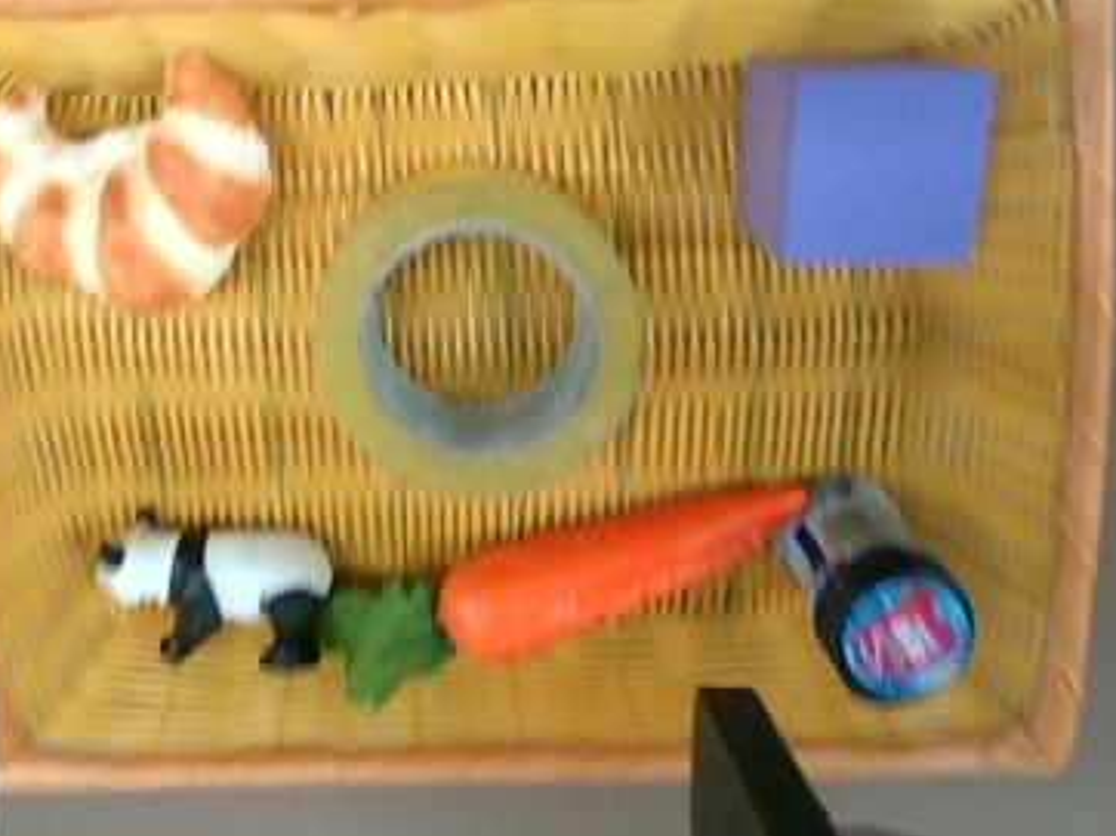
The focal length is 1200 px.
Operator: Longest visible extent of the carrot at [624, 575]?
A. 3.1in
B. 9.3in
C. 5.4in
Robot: C. 5.4in
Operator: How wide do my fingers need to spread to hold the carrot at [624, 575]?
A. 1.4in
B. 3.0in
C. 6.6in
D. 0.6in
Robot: A. 1.4in
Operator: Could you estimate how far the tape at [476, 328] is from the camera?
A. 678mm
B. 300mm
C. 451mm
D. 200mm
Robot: C. 451mm
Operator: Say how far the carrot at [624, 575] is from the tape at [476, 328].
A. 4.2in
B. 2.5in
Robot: A. 4.2in
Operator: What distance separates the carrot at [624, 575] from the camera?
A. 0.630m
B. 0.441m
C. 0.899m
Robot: B. 0.441m
